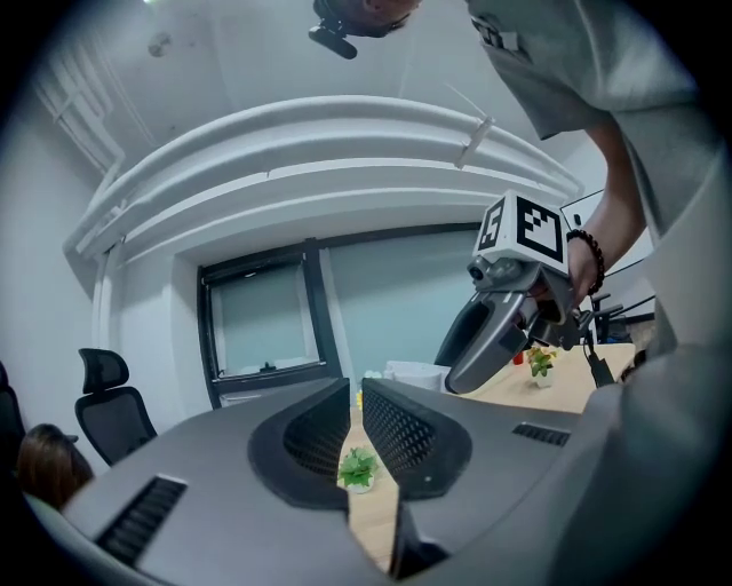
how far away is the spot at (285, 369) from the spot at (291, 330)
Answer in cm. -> Approx. 26.9 centimetres
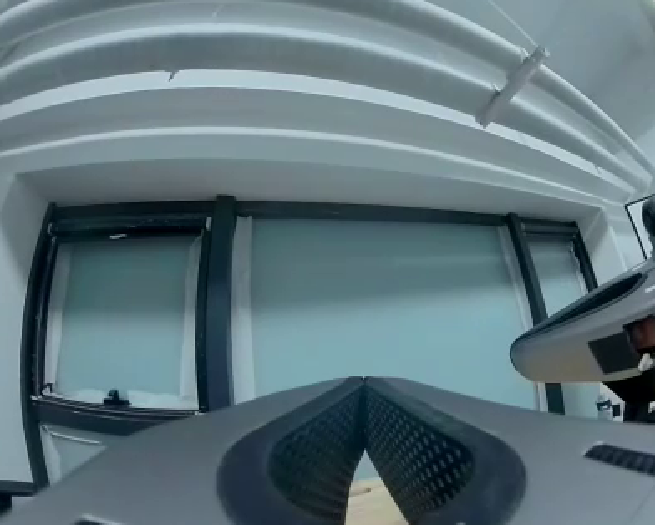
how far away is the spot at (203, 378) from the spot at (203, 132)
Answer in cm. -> Approx. 89.8 centimetres
